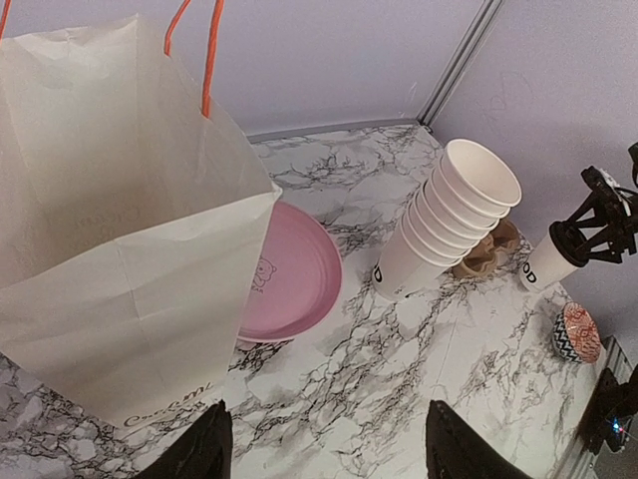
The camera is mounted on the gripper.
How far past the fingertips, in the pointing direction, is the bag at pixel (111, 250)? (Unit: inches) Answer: 0.5 in
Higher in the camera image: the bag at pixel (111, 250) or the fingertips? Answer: the bag at pixel (111, 250)
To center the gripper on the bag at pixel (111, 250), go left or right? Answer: left
